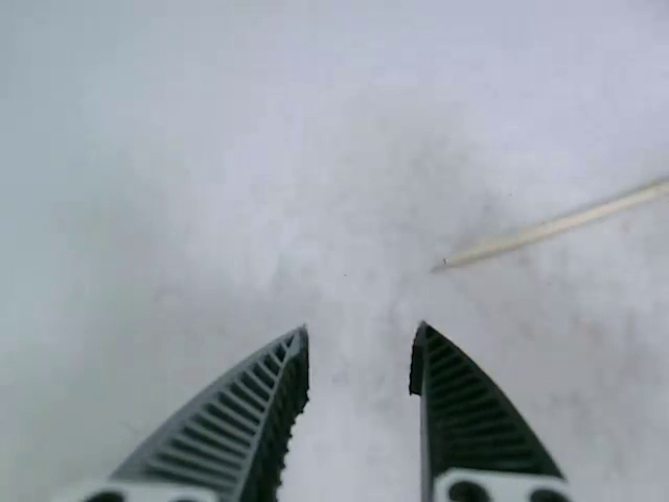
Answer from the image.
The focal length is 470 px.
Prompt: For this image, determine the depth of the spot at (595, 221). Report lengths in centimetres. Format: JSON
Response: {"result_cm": 17.8}

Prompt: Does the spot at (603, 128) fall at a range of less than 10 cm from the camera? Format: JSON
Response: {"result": false}

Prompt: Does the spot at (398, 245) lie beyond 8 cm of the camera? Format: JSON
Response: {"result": true}

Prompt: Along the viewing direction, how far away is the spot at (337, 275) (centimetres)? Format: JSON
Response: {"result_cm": 17.5}

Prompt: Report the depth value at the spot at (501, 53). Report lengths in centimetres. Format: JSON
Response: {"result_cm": 20.2}

